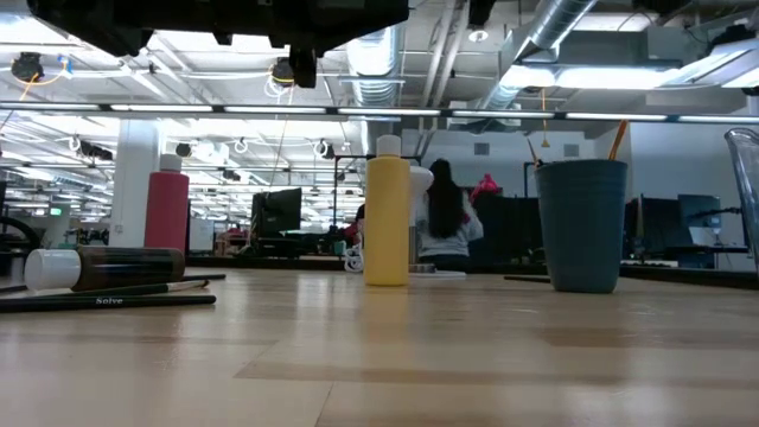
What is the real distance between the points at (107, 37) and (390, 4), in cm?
22.5
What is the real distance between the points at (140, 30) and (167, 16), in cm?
3.6
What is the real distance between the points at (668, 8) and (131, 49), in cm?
45.0
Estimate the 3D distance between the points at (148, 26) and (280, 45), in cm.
9.5
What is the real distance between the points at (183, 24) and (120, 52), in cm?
8.7
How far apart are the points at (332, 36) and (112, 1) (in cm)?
14.9
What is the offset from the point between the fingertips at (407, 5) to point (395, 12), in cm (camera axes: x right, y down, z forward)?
-0.9, 0.7, -0.3
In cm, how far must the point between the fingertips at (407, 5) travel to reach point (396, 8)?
1.4
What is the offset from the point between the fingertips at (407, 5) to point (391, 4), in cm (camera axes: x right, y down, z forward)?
-1.2, 0.4, -0.9
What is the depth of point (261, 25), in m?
0.28
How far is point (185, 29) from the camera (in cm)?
28.8
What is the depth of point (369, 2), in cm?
27.9
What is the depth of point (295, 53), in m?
0.34
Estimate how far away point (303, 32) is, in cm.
29.9
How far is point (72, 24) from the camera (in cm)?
28.6
